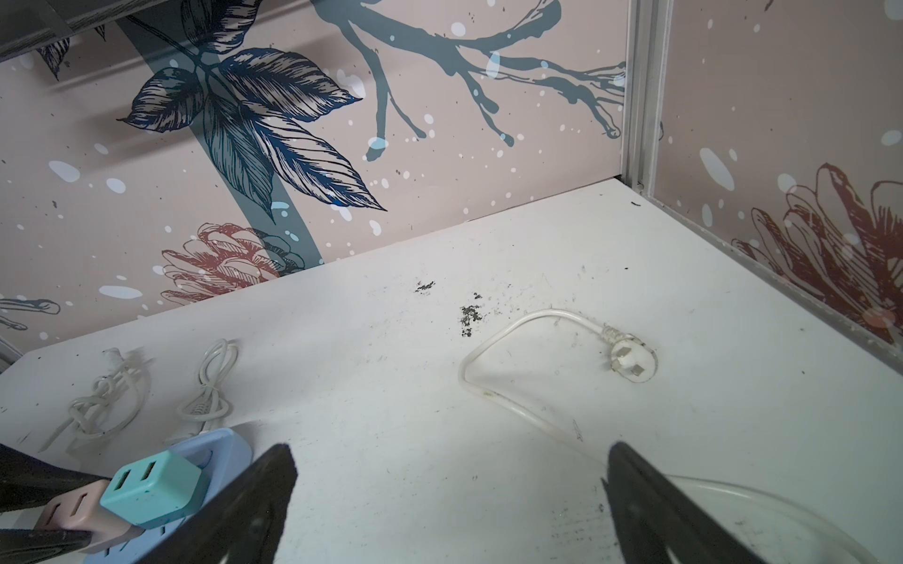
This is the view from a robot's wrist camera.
Prompt: Moving the teal plug at pixel (155, 492) the greatest distance sideways to touch a side border, which border, right or left, would it touch?
Response: Right

Prompt: If a marble started at the pink charger at pixel (86, 513) and rolled straight toward the left edge of the photo, would it cross the photo's centre line?
Response: No

